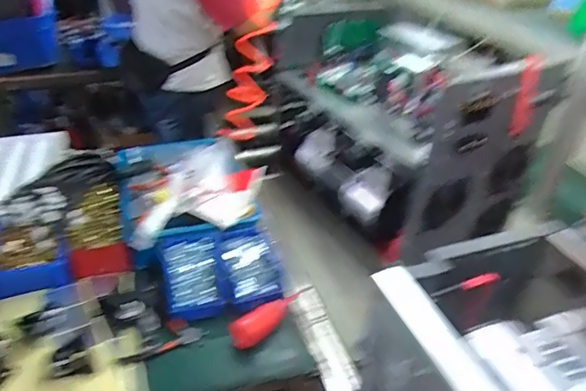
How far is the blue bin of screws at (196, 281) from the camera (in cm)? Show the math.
Edge pixels: (187, 232), (198, 320)
Actual size ≈ 17.0 cm
Apparent size = √((198 − 187)² + (320 − 232)²) = 89 px
Focal length ≈ 490 px
Depth = focal length × actual size ÷ apparent size = 490 × 17.0 ÷ 89 = 93.6 cm
